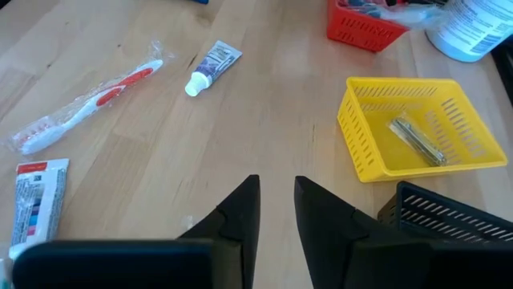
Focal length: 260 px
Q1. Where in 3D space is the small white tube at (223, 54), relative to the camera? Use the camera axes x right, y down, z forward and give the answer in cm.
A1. (-4.0, -11.2, 32.6)

